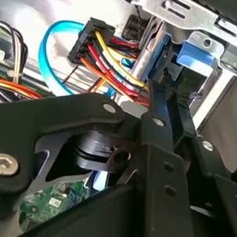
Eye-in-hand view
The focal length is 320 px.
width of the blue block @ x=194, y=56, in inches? Width-wise, the blue block @ x=194, y=56 comes in at 0.4 in.
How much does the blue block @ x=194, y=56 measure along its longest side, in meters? Physically, the blue block @ x=194, y=56 is about 0.016 m in length.
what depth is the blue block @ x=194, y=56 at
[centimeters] The camera is separated from the blue block @ x=194, y=56 by 14.8 cm.
